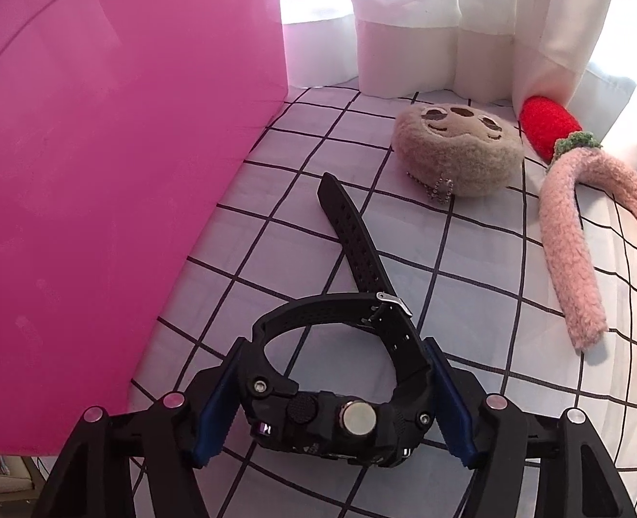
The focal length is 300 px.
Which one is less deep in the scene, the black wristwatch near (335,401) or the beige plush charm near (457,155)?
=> black wristwatch
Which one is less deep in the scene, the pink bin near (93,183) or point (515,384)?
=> pink bin near (93,183)
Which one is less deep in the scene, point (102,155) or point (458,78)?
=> point (102,155)
